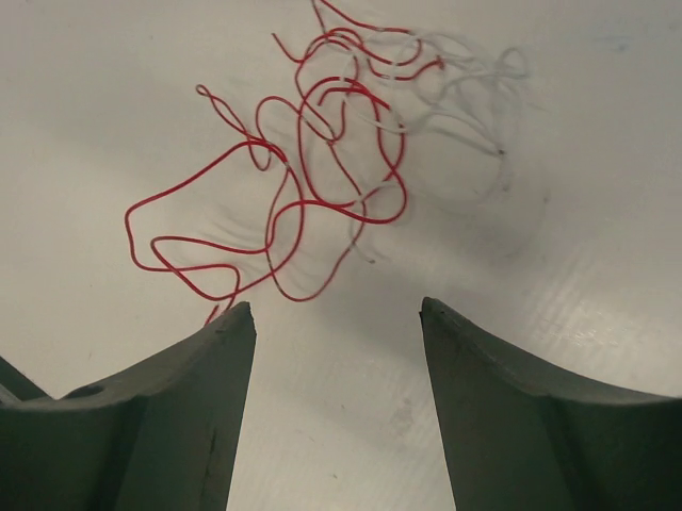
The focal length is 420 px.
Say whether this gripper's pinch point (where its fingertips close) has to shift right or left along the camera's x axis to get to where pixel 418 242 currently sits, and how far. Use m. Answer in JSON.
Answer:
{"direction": "right", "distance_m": 0.037}

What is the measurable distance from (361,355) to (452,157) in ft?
0.335

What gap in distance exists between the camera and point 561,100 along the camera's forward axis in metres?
0.174

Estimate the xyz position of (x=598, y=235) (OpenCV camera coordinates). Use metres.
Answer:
(0.105, -0.010, 0.169)

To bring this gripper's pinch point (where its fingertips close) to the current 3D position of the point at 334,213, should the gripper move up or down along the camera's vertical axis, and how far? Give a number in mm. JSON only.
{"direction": "up", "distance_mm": 41}

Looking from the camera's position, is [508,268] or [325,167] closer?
[508,268]

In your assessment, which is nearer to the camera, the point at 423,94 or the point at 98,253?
the point at 423,94

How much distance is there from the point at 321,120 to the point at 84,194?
163mm

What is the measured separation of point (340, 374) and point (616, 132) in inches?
6.32

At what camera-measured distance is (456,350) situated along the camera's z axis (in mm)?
108

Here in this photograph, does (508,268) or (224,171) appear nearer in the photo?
(508,268)

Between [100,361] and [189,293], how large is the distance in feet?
0.264

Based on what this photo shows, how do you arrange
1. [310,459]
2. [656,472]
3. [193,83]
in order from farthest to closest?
[193,83], [310,459], [656,472]

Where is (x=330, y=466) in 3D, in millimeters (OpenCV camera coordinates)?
(-6, 103, 207)

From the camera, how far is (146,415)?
67 mm

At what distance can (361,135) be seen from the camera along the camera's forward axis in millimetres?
202

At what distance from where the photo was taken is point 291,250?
21.4 centimetres

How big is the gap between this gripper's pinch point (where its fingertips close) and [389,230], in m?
0.062

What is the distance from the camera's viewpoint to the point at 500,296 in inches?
7.15

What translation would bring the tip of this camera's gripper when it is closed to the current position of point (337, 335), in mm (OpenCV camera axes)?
(-1, 19, 57)

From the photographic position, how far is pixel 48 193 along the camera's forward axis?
27.0 centimetres

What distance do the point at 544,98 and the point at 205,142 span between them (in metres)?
0.171

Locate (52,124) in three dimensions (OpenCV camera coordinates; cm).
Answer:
(-18.9, -9.0, 26.9)

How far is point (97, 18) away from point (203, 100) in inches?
3.92

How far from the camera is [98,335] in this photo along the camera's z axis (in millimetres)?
257

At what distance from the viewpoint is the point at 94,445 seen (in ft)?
0.177

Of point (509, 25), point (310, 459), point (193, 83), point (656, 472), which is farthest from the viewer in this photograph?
point (193, 83)
